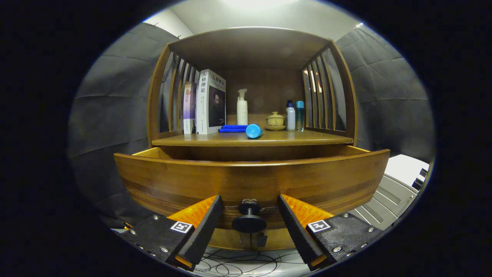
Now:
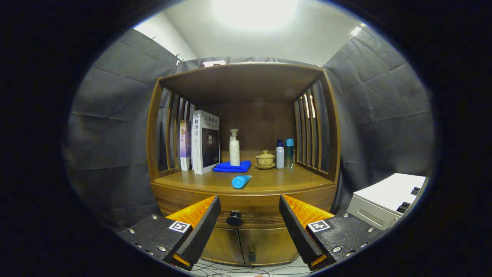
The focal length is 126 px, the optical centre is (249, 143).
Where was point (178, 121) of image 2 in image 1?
[183, 83]
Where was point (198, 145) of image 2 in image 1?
[204, 103]
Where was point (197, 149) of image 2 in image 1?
[203, 107]
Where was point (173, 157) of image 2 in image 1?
[176, 121]
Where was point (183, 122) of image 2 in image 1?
[189, 83]
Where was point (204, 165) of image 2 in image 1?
[210, 125]
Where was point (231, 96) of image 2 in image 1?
[238, 61]
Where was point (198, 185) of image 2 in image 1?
[203, 141]
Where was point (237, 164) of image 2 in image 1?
[245, 124]
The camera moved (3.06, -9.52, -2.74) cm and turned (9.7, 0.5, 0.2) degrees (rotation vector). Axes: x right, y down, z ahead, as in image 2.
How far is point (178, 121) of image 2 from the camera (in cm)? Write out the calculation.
In image 1: (183, 83)
Lens distortion: too large to triangulate
Estimated depth ~ 47.2 cm
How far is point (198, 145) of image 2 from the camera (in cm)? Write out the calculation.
In image 1: (204, 103)
Lens distortion: too large to triangulate
Estimated depth ~ 43.2 cm
